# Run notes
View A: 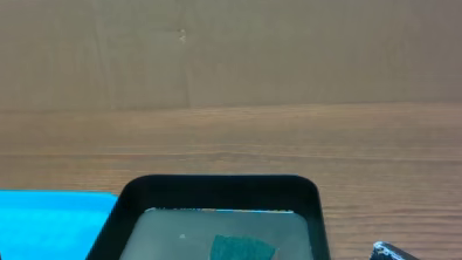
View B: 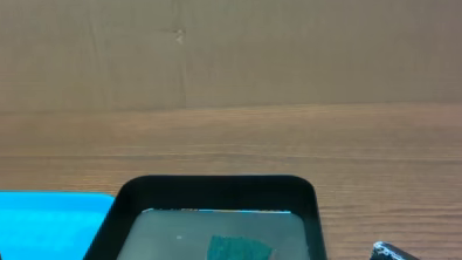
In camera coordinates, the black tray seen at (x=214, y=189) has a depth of 0.390 metres.
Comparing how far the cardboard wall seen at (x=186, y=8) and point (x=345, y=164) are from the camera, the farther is the cardboard wall seen at (x=186, y=8).
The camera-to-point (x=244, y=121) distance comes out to 0.594 metres.
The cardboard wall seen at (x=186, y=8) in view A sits 0.581 metres from the camera.
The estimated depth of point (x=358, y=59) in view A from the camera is 0.591 metres.
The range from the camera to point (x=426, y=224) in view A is 0.371 metres.
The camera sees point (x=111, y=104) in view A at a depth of 0.669 metres.
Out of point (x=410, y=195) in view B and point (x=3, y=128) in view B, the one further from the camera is point (x=3, y=128) in view B.
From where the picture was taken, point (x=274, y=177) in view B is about 0.380 metres away.
